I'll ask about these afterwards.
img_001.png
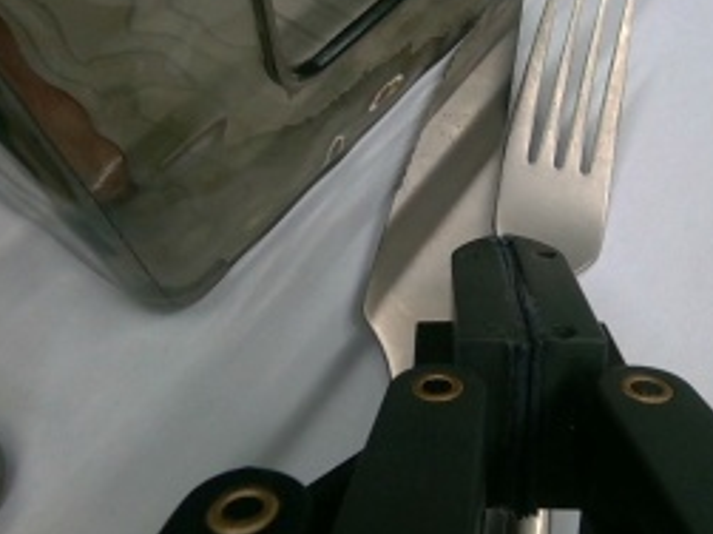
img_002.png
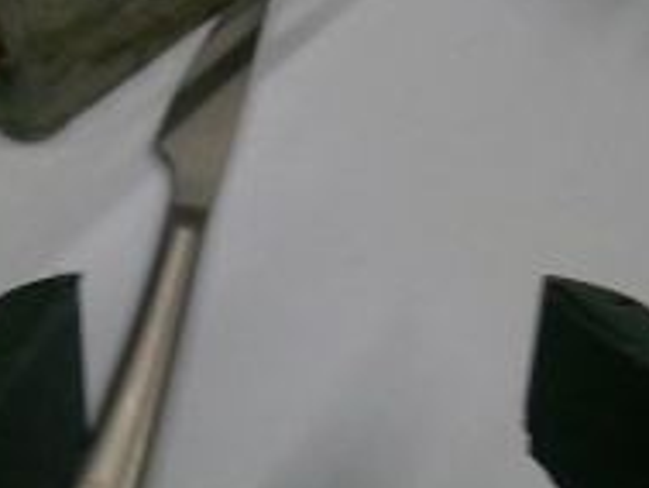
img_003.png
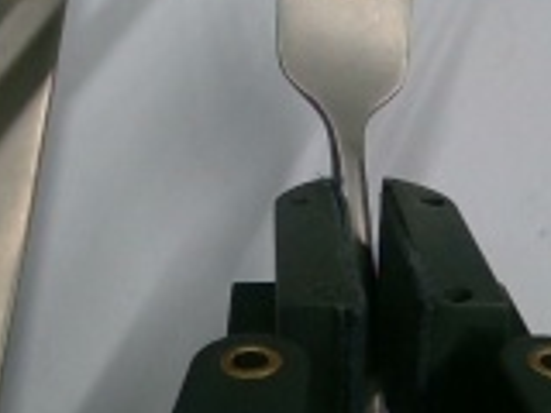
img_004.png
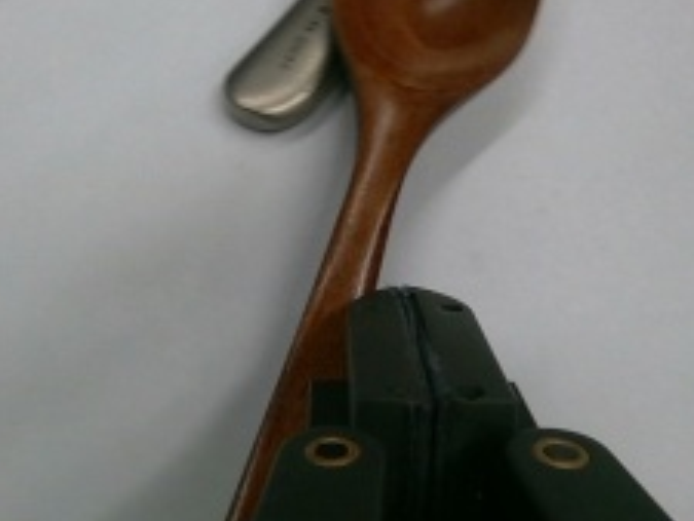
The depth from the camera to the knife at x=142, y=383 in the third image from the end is 15.9 centimeters.
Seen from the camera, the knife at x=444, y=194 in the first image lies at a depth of 12.6 centimeters.
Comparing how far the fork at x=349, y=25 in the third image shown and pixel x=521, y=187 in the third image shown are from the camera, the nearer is the fork at x=349, y=25 in the third image shown.
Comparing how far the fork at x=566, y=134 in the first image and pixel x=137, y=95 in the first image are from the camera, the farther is the fork at x=566, y=134 in the first image.
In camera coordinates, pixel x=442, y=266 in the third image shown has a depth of 8.3 centimeters.
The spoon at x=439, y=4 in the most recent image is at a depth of 11.4 centimeters.
